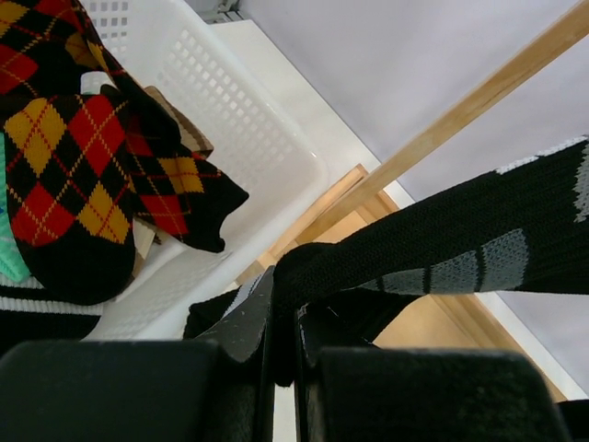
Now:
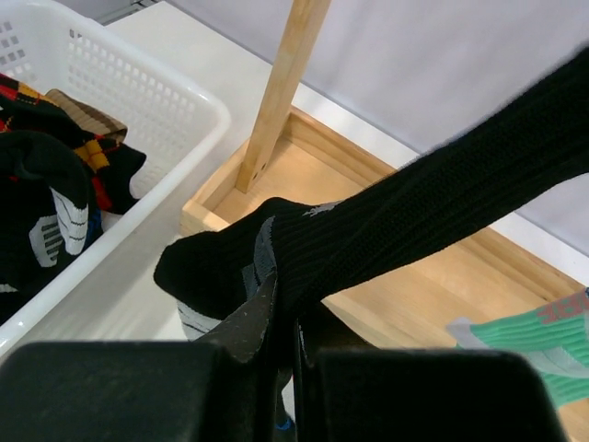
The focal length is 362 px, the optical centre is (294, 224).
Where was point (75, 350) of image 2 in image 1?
on the gripper
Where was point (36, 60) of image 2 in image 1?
[134, 46]
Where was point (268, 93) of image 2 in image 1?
[386, 168]
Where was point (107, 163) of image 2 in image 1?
[201, 189]
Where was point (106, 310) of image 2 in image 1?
hidden
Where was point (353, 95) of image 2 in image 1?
[406, 171]
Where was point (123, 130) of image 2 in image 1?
[210, 150]
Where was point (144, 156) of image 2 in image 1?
[246, 195]
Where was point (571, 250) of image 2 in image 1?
[568, 379]
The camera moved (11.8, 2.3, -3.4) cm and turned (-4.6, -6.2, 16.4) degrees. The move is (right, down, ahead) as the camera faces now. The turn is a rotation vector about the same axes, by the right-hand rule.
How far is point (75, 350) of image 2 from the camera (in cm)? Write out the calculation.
In image 1: it moves with the camera, so can't triangulate
Depth by eye ≈ 3.4 cm
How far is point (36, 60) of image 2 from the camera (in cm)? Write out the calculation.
In image 1: (134, 46)
Lens distortion: small
Without the rotation = (134, 46) rotated by (4.6, 6.2, -16.4) degrees = (127, 66)
Disparity in x = 127 − 36 = 91 px
Pixels from centre = 127 − 294 = -167 px
Depth = (focal length × move right − pixels from centre × move ahead) ÷ disparity = (362 × 11.8 − (-167) × (-3.4)) ÷ 91 = (4271.6 − 567.8) ÷ 91 = 3703.8 ÷ 91 = 40.7 cm
